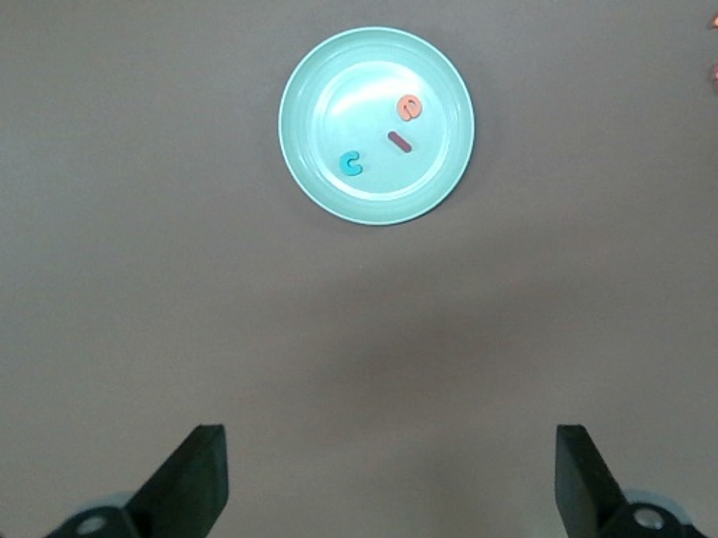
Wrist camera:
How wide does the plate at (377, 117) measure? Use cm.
19.7
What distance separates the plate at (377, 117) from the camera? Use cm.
58.3
